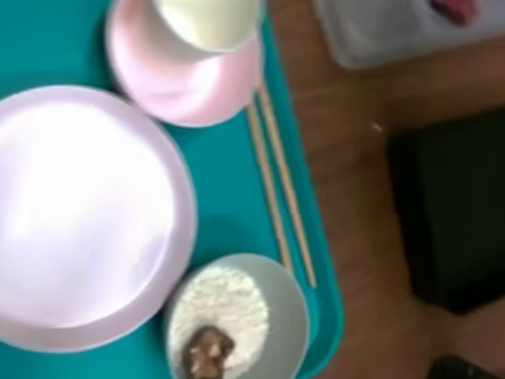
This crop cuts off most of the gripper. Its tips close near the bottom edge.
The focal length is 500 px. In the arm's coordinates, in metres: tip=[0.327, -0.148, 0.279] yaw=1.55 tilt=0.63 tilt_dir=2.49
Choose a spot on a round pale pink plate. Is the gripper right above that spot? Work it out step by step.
Round pale pink plate: at (60, 220)
Spot straight below the gripper: (30, 257)
Error right in the image: about 0.020 m
Error up in the image: about 0.026 m
Image right, in the arm's axes = (cos(yaw), sin(yaw)) = (cos(1.55), sin(1.55)) = (0.021, 1.000)
Image up, in the arm's axes = (-sin(yaw), cos(yaw)) = (-1.000, 0.021)
Move = error right * image right + error up * image up = 0.020 * (0.021, 1.000) + 0.026 * (-1.000, 0.021) = (-0.026, 0.021) m
New position = tip + move = (0.327, -0.148) + (-0.026, 0.021) = (0.301, -0.127) m
Length of the move = sqrt((-0.026)^2 + 0.021^2) = 0.033 m
Lined up (within 0.02 m)? 0.033 >= 0.02, so no
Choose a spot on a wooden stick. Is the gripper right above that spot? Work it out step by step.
Wooden stick: at (273, 127)
Spot straight below the gripper: (30, 257)
Error right in the image: about 0.202 m
Error up in the image: about 0.109 m
Image right, in the arm's axes = (cos(yaw), sin(yaw)) = (cos(1.55), sin(1.55)) = (0.021, 1.000)
Image up, in the arm's axes = (-sin(yaw), cos(yaw)) = (-1.000, 0.021)
Move = error right * image right + error up * image up = 0.202 * (0.021, 1.000) + 0.109 * (-1.000, 0.021) = (-0.105, 0.204) m
New position = tip + move = (0.327, -0.148) + (-0.105, 0.204) = (0.222, 0.056) m
Length of the move = sqrt((-0.105)^2 + 0.204^2) = 0.229 m
Lined up (within 0.02 m)? 0.229 >= 0.02, so no
